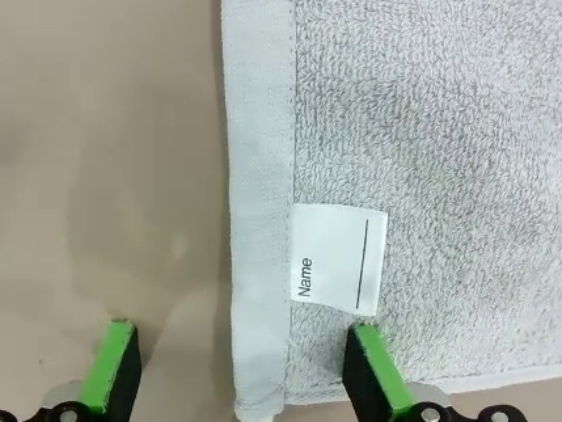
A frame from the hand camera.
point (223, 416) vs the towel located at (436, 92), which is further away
point (223, 416)
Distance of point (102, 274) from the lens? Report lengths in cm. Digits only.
13.3
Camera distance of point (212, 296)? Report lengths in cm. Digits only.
13.9
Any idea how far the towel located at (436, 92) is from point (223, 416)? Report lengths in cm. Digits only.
12.6
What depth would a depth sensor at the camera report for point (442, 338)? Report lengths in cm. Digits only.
15.1
